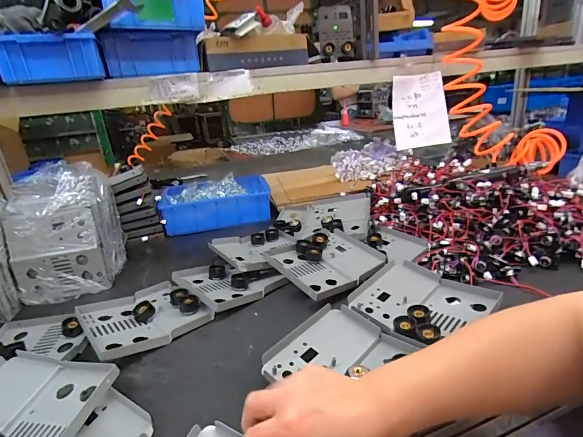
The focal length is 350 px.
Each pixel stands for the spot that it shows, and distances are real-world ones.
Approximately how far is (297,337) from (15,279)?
572 mm

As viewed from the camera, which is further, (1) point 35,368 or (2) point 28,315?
(2) point 28,315

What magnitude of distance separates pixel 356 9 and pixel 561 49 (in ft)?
3.250

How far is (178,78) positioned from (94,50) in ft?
0.548

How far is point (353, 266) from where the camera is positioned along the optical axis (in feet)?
2.076

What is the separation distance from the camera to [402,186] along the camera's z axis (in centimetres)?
82.9

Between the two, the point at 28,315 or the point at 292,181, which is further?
the point at 292,181

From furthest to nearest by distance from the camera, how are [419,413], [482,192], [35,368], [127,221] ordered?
1. [127,221]
2. [482,192]
3. [35,368]
4. [419,413]

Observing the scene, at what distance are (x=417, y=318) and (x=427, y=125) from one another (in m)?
0.702

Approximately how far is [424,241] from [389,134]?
5.889 ft

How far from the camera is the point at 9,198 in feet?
2.301

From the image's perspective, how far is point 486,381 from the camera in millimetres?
275

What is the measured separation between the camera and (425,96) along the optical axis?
3.389 ft

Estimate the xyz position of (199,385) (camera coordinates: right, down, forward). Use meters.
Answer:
(-0.112, 0.205, 0.426)

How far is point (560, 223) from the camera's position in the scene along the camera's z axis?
2.227ft

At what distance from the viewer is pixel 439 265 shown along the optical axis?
0.607m

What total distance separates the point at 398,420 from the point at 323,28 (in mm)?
958

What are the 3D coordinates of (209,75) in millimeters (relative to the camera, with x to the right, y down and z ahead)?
(-196, -339, 828)

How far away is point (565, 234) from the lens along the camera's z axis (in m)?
0.635

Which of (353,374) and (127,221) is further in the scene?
(127,221)

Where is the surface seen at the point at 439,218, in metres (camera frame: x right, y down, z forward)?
(0.308, 0.000, 0.727)

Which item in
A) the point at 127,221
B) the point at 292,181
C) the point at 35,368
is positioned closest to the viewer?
the point at 35,368

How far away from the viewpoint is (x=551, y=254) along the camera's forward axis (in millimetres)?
616
